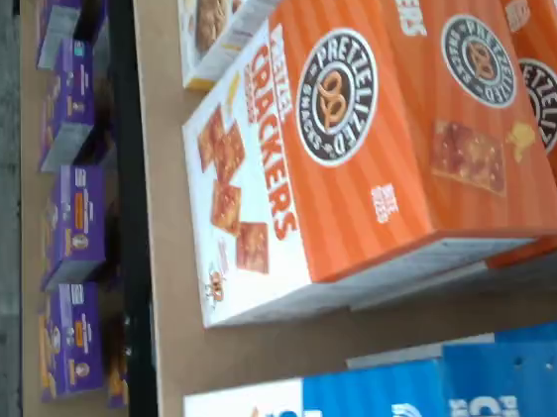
pixel (79,193) distance from lens - 832 mm.
camera range to the tan shelf board at (254,346) - 386 mm.
farther item, pixel (30,27) vs pixel (197,272) - Pixel (30,27).
sensor-to-pixel (46,416) distance - 897 mm.
camera range to pixel (40,322) - 903 mm.
camera-to-pixel (156,15) distance - 437 mm.
pixel (451,25) range from camera - 237 mm.
